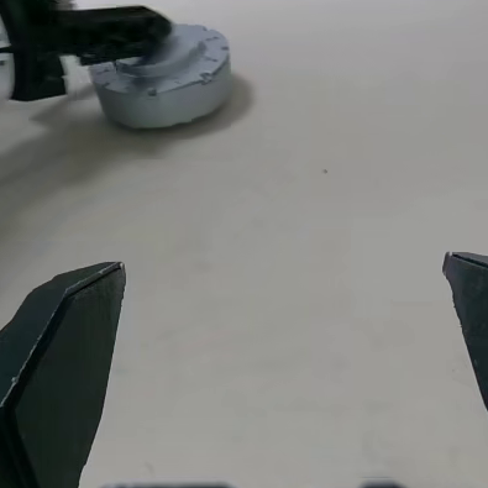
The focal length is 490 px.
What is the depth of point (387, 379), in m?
0.189
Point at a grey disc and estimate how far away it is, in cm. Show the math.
Pixel: (162, 77)
Edges: (105, 113), (228, 49)
Size in pixels = √((228 − 105)² + (113 − 49)²) = 139 px
True size ≈ 9.0 cm
Distance from the camera = focal length × true size ÷ size in pixels = 490 × 9.0 ÷ 139 = 31.7 cm
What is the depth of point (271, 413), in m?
0.187
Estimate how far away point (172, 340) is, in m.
0.217
